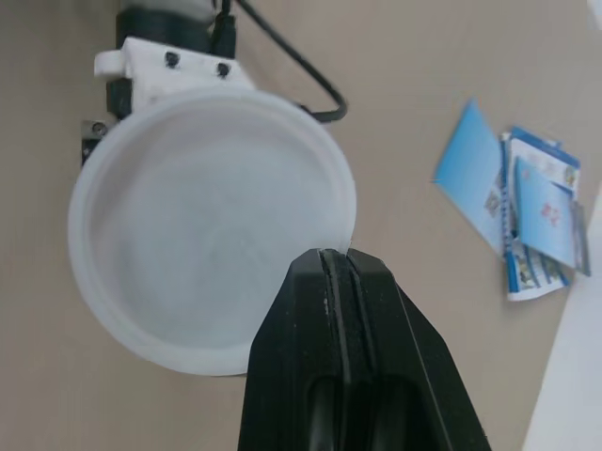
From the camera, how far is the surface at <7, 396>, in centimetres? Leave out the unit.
18.6
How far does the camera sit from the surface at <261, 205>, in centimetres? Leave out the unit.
10.6
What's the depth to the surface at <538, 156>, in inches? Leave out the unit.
18.4
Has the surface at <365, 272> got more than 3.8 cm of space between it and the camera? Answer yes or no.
Yes
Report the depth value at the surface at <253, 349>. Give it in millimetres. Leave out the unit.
64
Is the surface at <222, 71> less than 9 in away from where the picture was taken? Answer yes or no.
Yes
